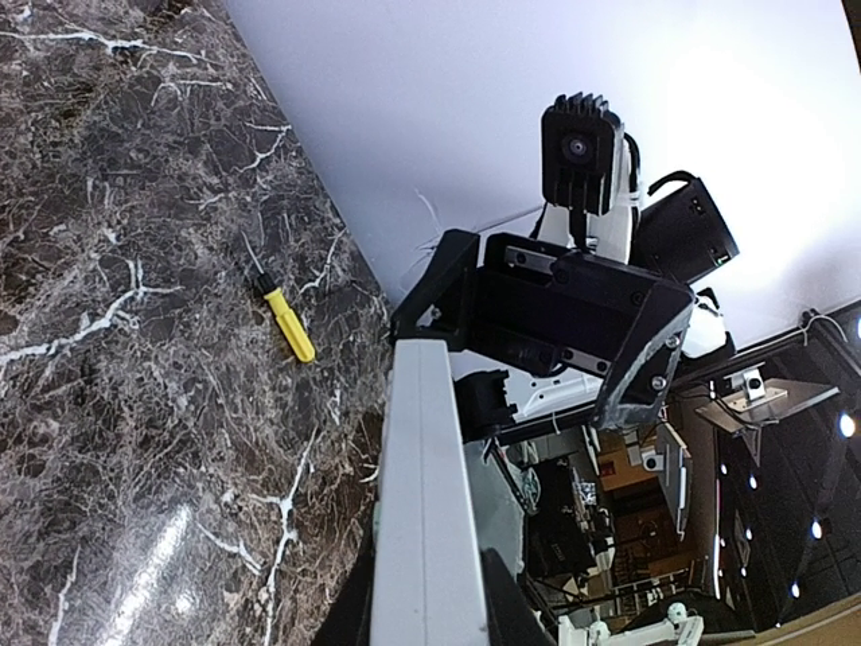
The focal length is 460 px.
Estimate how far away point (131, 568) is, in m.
0.22
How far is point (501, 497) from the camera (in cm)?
92.3
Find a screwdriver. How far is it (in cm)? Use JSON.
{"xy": [288, 322], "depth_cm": 44.8}
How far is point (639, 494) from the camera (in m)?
4.41
